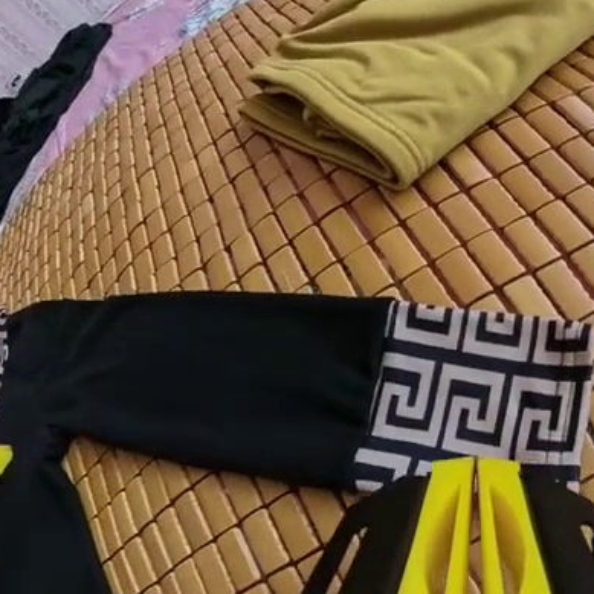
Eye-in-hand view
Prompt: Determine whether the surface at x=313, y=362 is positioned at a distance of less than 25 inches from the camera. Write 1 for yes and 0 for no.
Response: 1

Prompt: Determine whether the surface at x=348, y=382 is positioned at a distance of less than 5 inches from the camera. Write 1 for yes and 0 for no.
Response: 0

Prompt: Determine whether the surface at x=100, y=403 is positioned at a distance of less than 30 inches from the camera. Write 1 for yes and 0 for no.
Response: 1

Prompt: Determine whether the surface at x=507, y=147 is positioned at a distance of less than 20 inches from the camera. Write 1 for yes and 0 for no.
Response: 1

